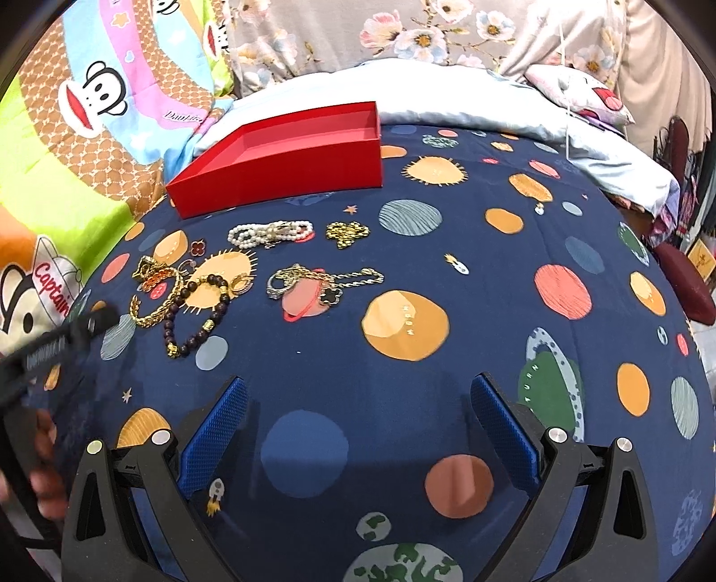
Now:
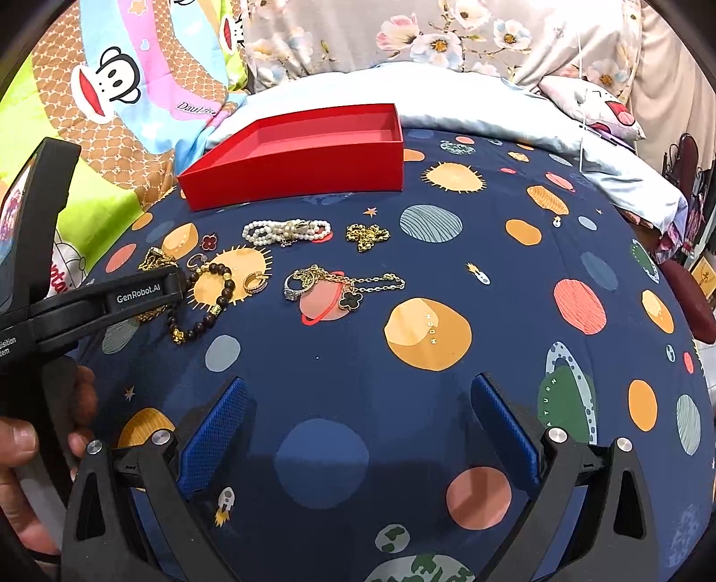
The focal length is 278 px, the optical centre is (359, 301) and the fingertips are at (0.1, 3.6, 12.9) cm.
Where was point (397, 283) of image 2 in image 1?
[375, 277]
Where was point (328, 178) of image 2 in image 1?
[310, 179]
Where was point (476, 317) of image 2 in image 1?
[454, 307]
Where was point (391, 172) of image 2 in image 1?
[371, 169]
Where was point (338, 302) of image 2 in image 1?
[318, 298]
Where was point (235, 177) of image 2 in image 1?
[221, 184]
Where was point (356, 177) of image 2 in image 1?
[337, 177]
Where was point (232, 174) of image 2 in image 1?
[218, 180]
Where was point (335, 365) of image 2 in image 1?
[315, 359]
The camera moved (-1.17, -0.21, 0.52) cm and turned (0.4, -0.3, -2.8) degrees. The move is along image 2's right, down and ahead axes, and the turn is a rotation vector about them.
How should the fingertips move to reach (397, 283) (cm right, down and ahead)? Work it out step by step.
Match in image 1: (375, 277)
Lens distortion: small
With the camera's turn undone = (375, 277) rotated by (-0.4, 0.3, 2.8) degrees = (378, 280)
Disparity in x = 378 - 397 = -19 px
Pixels from centre = 378 - 359 = 19 px
Depth = (focal length * move right - pixels from centre * move ahead) / disparity = (278 * (-1.17) - 19 * 0.52) / (-19) = (-325.26 - 9.88) / (-19) = -335.14 / (-19) = 17.6 cm
Right of the camera = (x - centre x) * depth / focal length = (397 - 359) * 17.6 / 278 = 2.4 cm
Down from the camera = (y - centre y) * depth / focal length = (283 - 301) * 17.6 / 278 = -1.1 cm
From the fingertips = (right, down, depth) - fingertips = (2.4, -1.1, 17.6) - (0.1, 3.6, 12.9) = (2.3, -4.7, 4.7) cm
Between the fingers? no
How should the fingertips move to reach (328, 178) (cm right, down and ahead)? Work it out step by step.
Match in image 1: (310, 179)
Lens distortion: too large to triangulate
Estimated depth: about 23.8 cm
Right of the camera: about -2.9 cm
Down from the camera: about -11.4 cm
From the fingertips = (right, down, depth) - fingertips = (-2.9, -11.4, 23.8) - (0.1, 3.6, 12.9) = (-3.0, -15.0, 10.9) cm
Between the fingers? no
